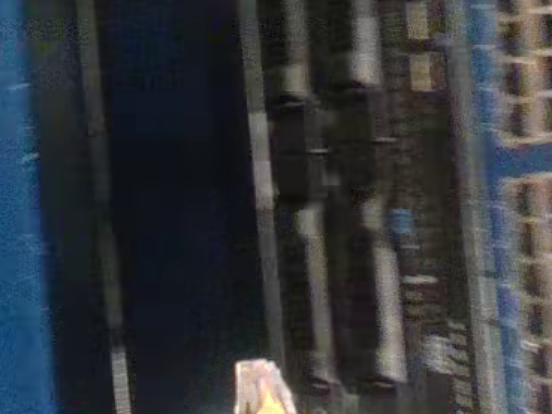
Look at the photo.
Estimate how far the surface at 392,108 lies from the surface at 94,26 in the physical scene. Use a full sentence.
The Euclidean distance from the surface at 94,26 to the surface at 392,108 measures 0.159 meters.
How far from the camera would you say the surface at 537,395 is? Use a full sentence.
The distance between the lens and the surface at 537,395 is 0.310 meters.
Farther one, the surface at 130,126 or the surface at 403,60? Use a full sentence.
Looking at the surface at 130,126 and the surface at 403,60, the one further back is the surface at 130,126.
Is the surface at 392,108 at less than 0.5 meters from the camera? Reply YES or NO.
YES
closer to camera: the surface at 373,211 or the surface at 94,26? Use a full sentence.
Of the two, the surface at 373,211 and the surface at 94,26, the one nearest the camera is the surface at 373,211.
